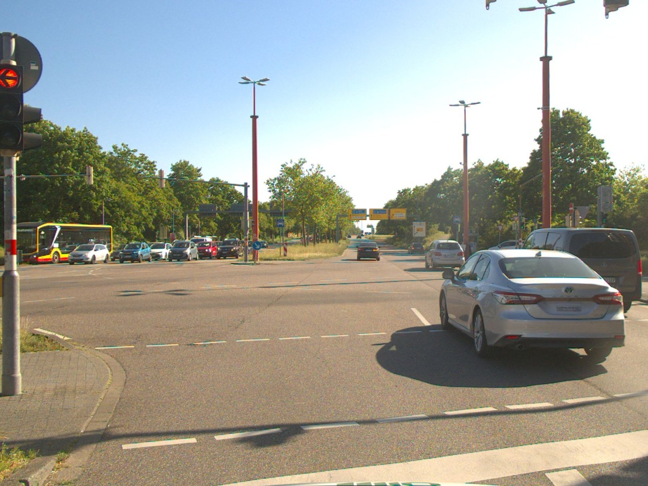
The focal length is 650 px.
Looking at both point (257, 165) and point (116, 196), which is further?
point (116, 196)

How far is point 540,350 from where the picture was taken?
7919mm

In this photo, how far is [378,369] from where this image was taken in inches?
322

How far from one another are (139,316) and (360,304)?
5.33 metres

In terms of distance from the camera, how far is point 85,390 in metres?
7.03

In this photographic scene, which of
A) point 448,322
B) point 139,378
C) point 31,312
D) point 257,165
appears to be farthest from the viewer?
point 257,165

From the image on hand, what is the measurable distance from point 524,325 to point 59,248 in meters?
53.3

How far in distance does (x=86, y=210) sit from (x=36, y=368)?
227 ft

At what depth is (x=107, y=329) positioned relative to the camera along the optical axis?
1173 centimetres

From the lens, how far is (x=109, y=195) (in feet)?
227

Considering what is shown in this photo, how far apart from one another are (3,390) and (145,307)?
8.54m

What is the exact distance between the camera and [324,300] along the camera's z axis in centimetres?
1695

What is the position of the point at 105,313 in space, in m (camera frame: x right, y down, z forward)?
(-4.65, 1.43, 14.18)

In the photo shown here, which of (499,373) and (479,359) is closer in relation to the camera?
(499,373)

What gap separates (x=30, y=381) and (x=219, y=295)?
1121cm

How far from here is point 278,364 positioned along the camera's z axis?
8.50 meters

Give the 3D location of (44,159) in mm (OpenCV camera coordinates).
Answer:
(-26664, -7621, 63699)

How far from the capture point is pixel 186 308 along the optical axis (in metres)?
15.2

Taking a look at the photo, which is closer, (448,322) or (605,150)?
(448,322)

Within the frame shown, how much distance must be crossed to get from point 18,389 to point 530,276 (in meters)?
5.91

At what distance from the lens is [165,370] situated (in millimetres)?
8192

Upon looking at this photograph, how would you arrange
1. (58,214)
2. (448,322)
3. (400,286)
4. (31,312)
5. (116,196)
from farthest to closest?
(116,196) > (58,214) > (400,286) > (31,312) > (448,322)

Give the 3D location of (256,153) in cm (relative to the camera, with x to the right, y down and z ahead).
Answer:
(-489, -627, 4814)
